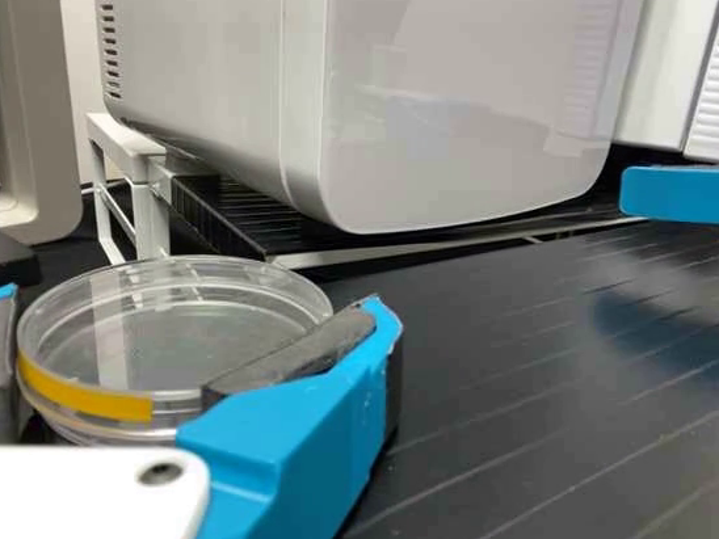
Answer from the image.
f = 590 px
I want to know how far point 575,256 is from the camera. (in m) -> 0.318
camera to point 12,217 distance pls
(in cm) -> 27.8
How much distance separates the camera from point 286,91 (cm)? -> 27.2
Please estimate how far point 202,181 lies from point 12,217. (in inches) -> 6.5
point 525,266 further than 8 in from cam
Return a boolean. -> True
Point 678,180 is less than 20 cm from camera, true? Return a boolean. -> False
